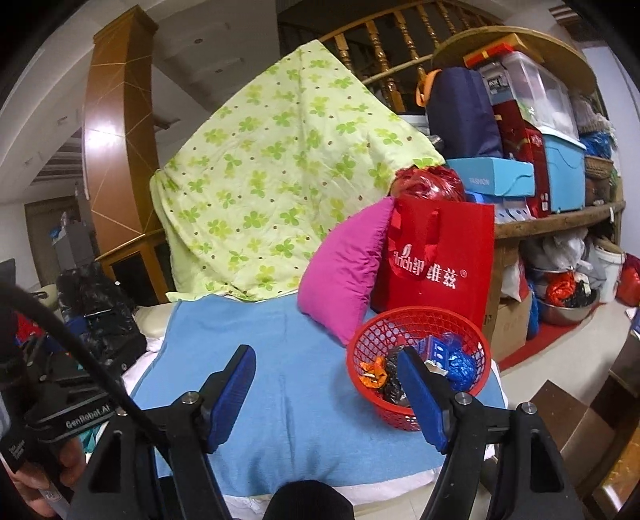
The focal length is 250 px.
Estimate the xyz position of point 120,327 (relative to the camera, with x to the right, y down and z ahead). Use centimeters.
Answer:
(-85.6, 18.7, 75.3)

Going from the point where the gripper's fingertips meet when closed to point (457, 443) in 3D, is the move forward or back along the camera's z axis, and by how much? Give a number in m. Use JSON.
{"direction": "back", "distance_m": 0.073}

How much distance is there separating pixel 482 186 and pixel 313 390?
0.70m

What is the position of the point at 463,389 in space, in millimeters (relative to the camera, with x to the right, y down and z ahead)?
(214, 165, 309)

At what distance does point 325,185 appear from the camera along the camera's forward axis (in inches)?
38.39

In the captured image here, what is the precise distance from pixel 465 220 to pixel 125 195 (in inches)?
56.47

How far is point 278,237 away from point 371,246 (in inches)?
28.93

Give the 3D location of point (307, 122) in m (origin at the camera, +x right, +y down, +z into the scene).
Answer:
(-0.076, -0.725, 0.943)

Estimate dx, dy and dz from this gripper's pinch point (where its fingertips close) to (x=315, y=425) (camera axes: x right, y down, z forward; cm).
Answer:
(-1.8, 22.8, 27.3)

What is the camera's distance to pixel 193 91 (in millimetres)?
2243

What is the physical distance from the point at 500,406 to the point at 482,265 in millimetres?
289

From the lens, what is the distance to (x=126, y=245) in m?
0.97

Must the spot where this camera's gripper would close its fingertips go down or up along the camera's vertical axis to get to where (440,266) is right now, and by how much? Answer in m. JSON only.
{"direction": "up", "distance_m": 0.069}

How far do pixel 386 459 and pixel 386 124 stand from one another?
3.283ft

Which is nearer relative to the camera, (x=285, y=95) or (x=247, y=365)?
(x=247, y=365)

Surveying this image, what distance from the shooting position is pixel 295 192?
46.82 inches

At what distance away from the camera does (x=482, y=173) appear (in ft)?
1.77

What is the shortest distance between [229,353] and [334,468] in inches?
19.16

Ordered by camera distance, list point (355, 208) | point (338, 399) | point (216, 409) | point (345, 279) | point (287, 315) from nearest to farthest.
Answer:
point (216, 409), point (338, 399), point (345, 279), point (287, 315), point (355, 208)

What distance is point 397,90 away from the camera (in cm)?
111.9

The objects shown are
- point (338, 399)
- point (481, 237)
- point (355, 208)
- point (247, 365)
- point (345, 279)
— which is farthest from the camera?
point (355, 208)

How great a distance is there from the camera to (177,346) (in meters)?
0.77

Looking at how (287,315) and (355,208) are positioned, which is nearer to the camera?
(287,315)

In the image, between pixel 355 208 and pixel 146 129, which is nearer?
pixel 355 208

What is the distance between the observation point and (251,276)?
112.6 centimetres

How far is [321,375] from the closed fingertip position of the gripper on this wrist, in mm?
439

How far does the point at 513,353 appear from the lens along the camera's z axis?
0.85 m
